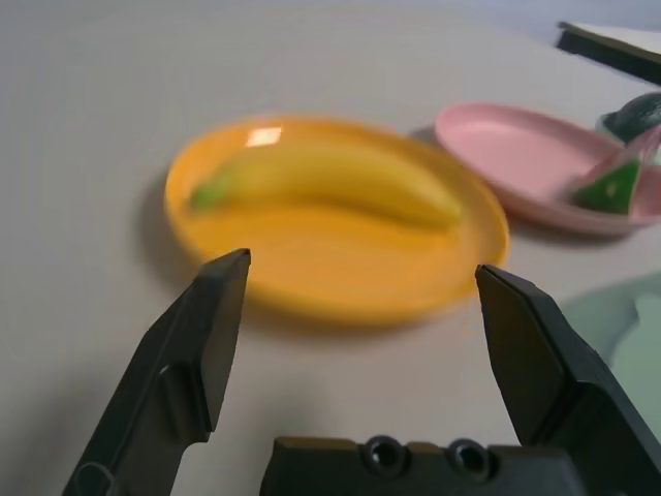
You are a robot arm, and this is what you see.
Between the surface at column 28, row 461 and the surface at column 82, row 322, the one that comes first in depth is the surface at column 28, row 461.
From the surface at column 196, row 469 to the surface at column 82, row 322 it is 8.3 centimetres.
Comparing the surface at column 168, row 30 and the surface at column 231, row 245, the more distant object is the surface at column 168, row 30.
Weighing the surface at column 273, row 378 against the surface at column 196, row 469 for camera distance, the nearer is the surface at column 196, row 469.
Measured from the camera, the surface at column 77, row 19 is 47.2 centimetres away.
